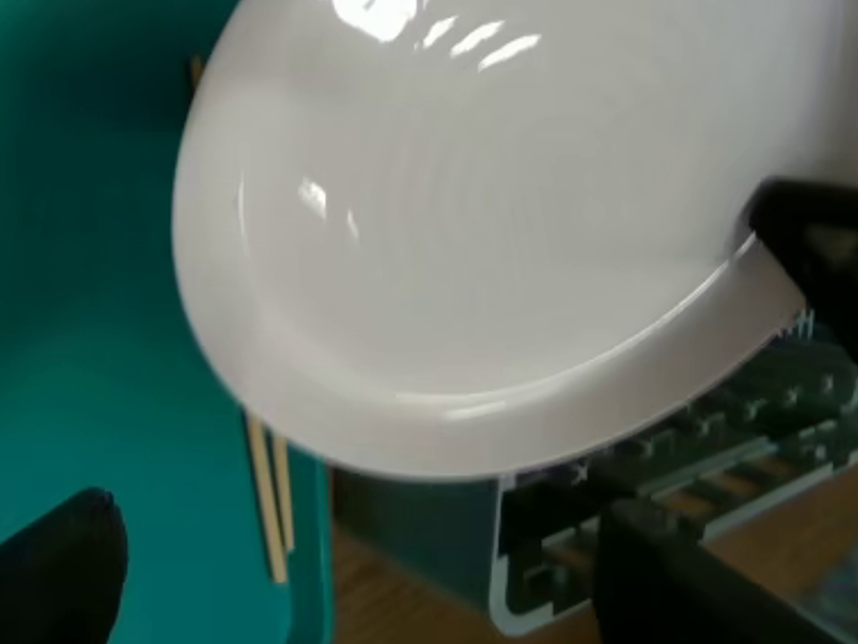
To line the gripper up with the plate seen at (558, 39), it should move 4.6 cm right and 4.4 cm up.
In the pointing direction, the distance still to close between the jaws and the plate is 10.5 cm.
